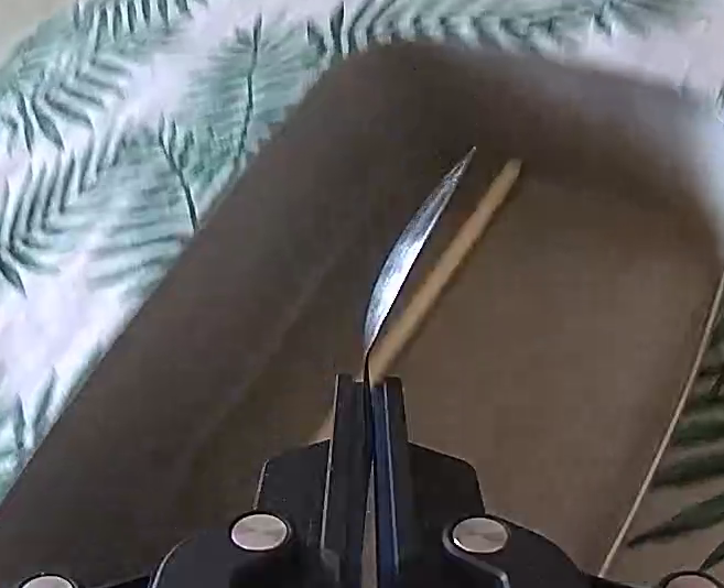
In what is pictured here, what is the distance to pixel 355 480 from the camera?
97 mm

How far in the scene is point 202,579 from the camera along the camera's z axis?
0.07 metres

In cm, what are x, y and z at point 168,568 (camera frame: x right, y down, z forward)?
(-2.3, 3.4, 7.6)

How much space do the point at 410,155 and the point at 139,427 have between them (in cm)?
11.9

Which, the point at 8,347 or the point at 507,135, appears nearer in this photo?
the point at 507,135

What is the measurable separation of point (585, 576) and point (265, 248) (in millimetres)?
138

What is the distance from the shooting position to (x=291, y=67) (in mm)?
288

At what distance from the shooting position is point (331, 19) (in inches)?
11.85

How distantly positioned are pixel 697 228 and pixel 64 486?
184 mm

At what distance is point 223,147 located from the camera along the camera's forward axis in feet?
0.89

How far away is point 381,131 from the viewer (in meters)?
0.21

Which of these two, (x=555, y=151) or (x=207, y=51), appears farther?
(x=207, y=51)

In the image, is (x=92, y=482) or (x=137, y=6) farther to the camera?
(x=137, y=6)

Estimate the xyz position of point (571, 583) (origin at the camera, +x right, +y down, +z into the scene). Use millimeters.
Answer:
(25, 35, 73)

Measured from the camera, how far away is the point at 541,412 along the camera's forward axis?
174 millimetres

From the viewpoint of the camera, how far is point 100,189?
0.28 m

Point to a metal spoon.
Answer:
(415, 239)
